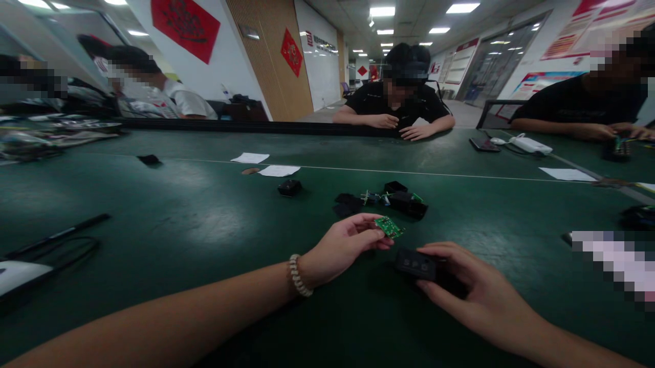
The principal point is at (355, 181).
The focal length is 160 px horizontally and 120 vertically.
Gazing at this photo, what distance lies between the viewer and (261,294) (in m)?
0.182

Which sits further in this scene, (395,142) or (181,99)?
(181,99)

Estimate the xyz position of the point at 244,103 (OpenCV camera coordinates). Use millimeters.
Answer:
(-1446, -1348, 2140)

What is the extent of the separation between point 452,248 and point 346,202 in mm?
224

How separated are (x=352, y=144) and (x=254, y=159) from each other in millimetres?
369

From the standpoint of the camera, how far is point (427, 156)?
0.587 metres

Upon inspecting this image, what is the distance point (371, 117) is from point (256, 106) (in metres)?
2.255

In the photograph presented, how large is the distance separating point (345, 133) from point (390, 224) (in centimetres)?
65.7

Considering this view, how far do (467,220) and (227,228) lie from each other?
1.561ft

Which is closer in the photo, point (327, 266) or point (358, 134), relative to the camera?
point (327, 266)

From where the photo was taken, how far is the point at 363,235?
8.30 inches

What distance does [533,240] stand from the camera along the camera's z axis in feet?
0.953

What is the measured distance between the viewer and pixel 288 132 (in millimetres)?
785

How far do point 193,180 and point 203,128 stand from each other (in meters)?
0.590

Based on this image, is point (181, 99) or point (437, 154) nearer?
point (437, 154)

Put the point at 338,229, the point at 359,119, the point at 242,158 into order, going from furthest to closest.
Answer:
1. the point at 359,119
2. the point at 242,158
3. the point at 338,229

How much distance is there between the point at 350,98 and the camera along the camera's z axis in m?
0.936

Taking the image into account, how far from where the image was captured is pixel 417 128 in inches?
28.39

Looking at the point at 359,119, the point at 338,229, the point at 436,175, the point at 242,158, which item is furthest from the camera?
the point at 359,119

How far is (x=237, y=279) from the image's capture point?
0.186 meters

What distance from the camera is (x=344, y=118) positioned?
0.835 meters

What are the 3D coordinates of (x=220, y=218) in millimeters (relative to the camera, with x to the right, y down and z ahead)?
(-276, 102, 335)

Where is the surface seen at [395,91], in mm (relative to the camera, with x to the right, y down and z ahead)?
(197, -594, 822)
